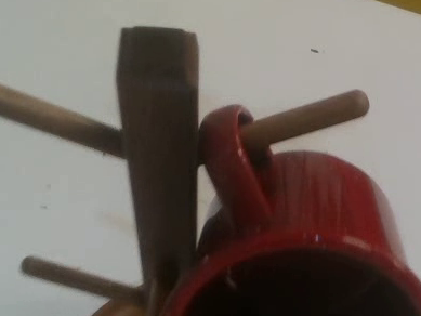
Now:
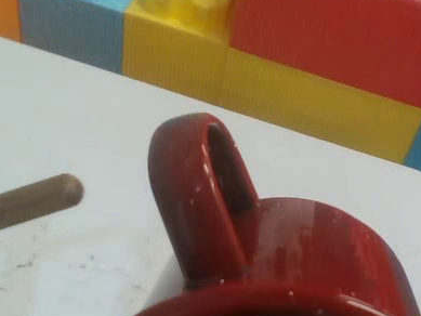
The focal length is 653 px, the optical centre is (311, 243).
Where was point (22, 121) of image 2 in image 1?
[179, 18]
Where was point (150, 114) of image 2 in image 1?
[294, 6]
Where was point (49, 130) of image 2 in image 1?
[204, 26]
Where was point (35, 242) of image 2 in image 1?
hidden
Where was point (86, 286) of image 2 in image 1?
hidden
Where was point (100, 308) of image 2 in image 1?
hidden
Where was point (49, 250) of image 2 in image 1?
hidden
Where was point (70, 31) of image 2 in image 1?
out of view
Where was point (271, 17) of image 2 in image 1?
out of view
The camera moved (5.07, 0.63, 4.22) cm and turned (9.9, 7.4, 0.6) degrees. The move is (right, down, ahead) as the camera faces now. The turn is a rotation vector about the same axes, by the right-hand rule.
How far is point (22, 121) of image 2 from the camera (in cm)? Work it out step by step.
Same point in image 1: (179, 18)
Lens distortion: small
Corrected for the turn = (179, 18) rotated by (-9.9, -7.4, -0.6) degrees = (94, 135)
Shift in x = 94 - 22 = 72 px
Pixels from centre = 94 - 311 = -217 px
Depth = (focal length * move right - pixels from centre * move ahead) / shift = (653 * 5.07 - (-217) * 4.22) / 72 = (3310.71 - (-915.74)) / 72 = 4226.45 / 72 = 58.7 cm
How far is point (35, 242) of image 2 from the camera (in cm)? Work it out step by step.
Same point in image 1: hidden, so can't triangulate
Estimated depth: about 51.9 cm
